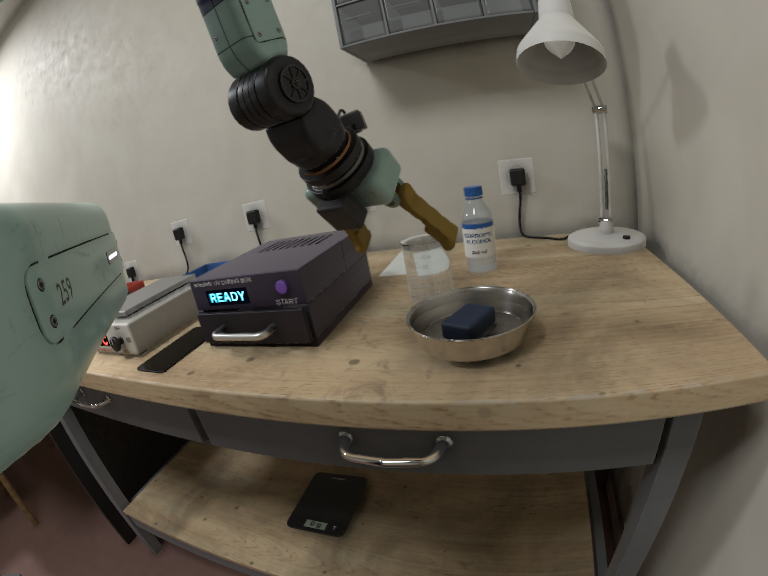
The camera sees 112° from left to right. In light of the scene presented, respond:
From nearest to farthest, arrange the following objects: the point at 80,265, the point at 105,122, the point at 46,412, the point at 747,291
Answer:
the point at 46,412
the point at 80,265
the point at 747,291
the point at 105,122

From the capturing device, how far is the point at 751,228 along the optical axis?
331mm

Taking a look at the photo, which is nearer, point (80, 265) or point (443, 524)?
point (80, 265)

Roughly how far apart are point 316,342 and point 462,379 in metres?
0.213

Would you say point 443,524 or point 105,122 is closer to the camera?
point 443,524

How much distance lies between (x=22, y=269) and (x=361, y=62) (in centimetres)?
92.8

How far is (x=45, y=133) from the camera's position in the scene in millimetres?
1237

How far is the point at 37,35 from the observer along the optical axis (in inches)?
42.18

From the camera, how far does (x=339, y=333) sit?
1.789ft

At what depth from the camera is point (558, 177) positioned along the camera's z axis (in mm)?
815

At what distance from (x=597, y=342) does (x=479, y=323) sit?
0.451 feet

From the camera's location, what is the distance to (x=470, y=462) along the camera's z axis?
44.2 centimetres

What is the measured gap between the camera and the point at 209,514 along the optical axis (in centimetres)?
95.1

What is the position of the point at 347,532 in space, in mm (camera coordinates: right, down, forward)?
(-93, 621, 862)

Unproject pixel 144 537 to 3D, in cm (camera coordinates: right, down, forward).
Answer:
(-83.8, 87.3, 100.0)

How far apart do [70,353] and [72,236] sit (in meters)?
0.064

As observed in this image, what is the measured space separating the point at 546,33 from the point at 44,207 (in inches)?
21.64

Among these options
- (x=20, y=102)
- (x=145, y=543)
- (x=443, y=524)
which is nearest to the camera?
(x=443, y=524)

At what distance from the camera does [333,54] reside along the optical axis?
2.783 feet

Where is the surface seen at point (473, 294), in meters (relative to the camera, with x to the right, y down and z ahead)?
(0.117, 0.008, 0.504)

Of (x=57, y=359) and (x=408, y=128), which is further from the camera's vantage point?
(x=408, y=128)

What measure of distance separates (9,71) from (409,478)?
8.977 feet

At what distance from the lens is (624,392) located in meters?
0.300
